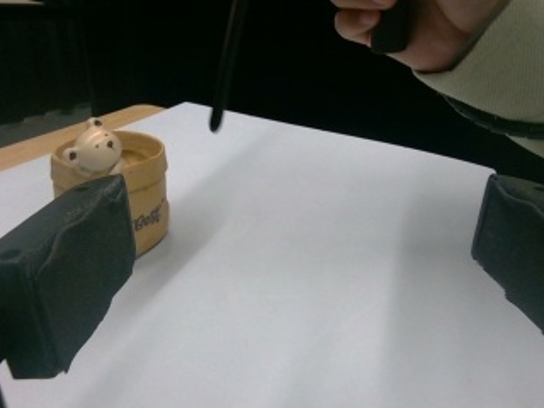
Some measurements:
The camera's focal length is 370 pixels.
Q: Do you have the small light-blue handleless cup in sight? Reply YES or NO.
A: NO.
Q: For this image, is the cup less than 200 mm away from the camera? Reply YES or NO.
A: NO.
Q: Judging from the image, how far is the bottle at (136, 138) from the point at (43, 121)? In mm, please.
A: There isn't a bottle in this view.
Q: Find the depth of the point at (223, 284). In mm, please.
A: 268 mm.
